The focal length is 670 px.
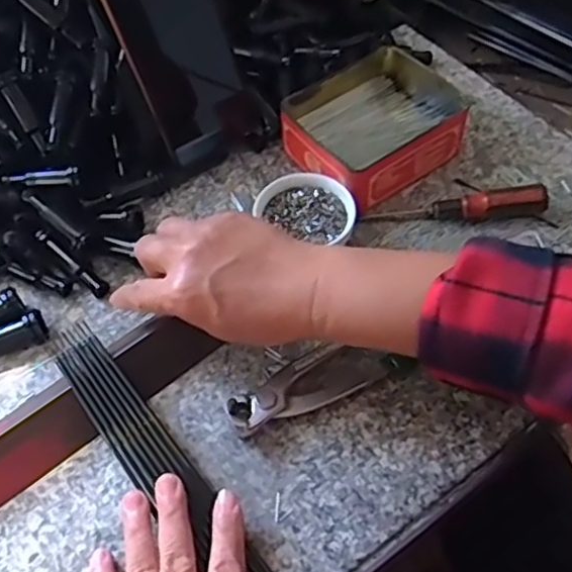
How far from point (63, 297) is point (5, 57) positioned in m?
0.208

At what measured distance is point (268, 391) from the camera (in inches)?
16.41

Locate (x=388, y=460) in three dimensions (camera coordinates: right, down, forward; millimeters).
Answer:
(62, 105, 405)

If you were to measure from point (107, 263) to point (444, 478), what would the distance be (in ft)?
0.918

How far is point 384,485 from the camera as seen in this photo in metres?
0.397

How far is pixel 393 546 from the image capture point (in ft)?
1.246

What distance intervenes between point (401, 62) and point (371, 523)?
369 millimetres

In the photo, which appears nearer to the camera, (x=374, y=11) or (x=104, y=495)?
(x=104, y=495)

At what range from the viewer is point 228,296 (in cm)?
37.6

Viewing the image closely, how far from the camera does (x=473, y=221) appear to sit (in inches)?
19.82

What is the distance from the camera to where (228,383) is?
1.438 feet

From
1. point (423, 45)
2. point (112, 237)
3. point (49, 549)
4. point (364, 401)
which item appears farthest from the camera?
point (423, 45)

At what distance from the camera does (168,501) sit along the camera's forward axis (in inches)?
14.45

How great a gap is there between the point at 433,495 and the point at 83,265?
11.19 inches

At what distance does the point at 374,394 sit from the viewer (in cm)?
43.0

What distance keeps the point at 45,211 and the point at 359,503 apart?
0.980ft

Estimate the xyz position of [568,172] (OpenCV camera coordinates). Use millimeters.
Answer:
(225, -91, 529)

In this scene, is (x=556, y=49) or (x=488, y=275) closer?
(x=488, y=275)

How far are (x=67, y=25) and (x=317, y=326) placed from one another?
1.074 feet

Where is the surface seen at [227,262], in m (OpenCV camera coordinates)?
(-0.033, -0.014, 0.382)

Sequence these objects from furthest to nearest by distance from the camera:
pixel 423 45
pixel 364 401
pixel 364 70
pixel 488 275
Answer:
pixel 423 45
pixel 364 70
pixel 364 401
pixel 488 275

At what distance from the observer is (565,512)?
608 millimetres
